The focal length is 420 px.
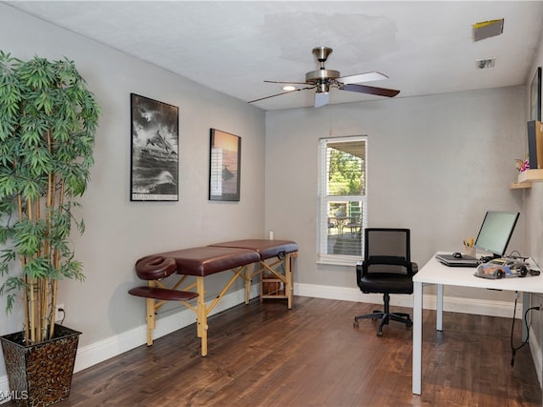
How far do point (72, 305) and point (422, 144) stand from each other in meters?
3.99

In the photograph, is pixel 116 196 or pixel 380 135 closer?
pixel 116 196

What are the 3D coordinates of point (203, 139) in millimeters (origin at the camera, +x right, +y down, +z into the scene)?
(-720, -679, 4424)

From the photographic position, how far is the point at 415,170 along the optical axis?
4.94 m

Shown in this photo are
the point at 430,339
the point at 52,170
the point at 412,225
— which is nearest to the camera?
the point at 52,170

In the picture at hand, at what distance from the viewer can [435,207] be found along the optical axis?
15.8ft

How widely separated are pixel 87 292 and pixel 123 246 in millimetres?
476

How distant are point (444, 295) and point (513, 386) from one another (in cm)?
204

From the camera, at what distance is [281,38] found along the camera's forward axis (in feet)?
10.3

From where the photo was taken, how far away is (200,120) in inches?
172

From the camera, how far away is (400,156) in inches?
197

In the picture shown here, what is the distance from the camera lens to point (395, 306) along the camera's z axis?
16.4 ft

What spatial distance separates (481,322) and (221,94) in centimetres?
369

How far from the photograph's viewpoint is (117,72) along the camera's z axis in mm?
3390

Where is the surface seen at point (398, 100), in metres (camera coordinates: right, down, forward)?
(1.52, -1.24, 5.02)

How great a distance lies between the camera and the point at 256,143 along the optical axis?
18.1 ft

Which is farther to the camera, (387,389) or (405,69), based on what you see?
(405,69)

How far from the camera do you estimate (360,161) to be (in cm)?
528

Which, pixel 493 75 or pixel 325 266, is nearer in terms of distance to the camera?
pixel 493 75

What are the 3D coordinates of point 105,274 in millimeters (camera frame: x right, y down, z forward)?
(-1310, 564, 3278)

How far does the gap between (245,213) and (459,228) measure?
2.51 meters

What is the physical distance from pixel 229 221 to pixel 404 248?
6.50 feet

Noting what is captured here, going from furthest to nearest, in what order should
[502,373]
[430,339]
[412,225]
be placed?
[412,225] → [430,339] → [502,373]
